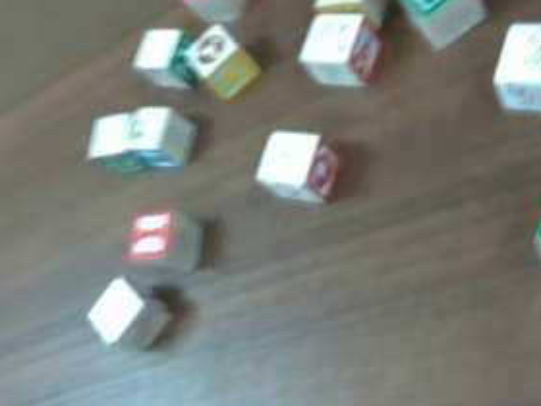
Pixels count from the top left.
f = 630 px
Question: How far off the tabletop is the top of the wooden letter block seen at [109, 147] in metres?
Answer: approximately 0.03 m

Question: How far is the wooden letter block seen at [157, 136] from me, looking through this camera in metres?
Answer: approximately 0.41 m

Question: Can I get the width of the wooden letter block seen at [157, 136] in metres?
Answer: approximately 0.05 m

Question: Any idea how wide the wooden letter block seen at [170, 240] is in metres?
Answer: approximately 0.05 m

